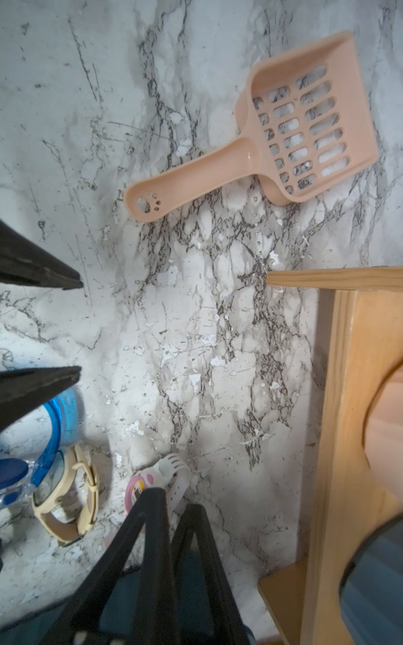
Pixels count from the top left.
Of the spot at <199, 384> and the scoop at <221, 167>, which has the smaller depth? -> the scoop at <221, 167>
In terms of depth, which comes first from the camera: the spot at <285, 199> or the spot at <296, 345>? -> the spot at <285, 199>
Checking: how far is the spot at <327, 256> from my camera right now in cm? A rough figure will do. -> 22 cm
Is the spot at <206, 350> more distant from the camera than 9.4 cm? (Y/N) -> Y
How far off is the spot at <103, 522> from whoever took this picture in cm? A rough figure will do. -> 19 cm
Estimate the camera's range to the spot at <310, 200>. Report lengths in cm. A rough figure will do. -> 20 cm
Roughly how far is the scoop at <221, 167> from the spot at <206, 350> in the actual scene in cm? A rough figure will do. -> 14 cm
